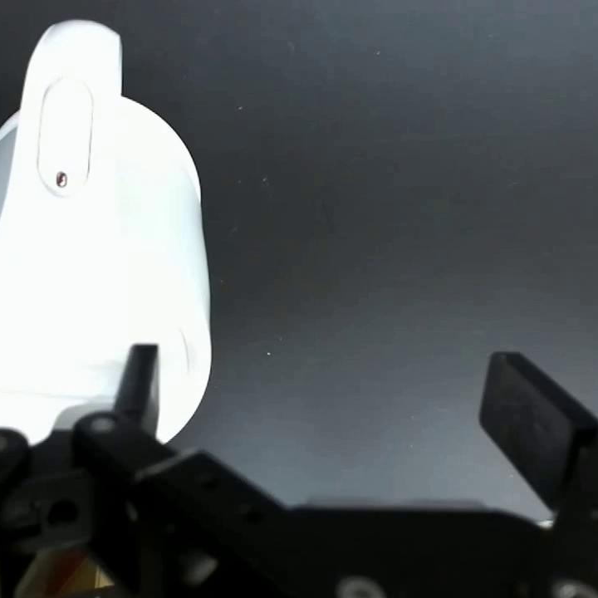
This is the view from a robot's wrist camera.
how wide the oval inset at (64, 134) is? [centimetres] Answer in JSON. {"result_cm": 1.7}
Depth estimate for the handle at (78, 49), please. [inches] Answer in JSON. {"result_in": 8.4}
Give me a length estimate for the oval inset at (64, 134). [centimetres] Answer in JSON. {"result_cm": 3.7}
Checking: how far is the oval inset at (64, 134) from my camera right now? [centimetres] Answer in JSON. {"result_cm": 20.3}
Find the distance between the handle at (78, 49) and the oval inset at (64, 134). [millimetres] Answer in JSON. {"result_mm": 35}
